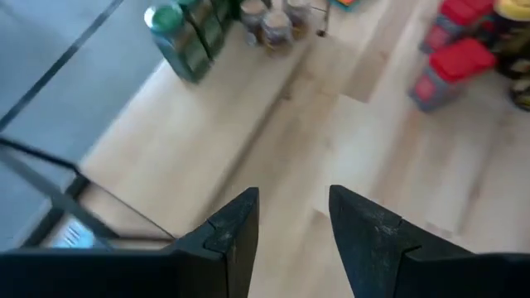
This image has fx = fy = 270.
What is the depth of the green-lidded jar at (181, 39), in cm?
35.1
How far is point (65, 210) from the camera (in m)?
0.393
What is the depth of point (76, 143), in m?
1.387
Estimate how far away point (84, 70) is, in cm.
158.5
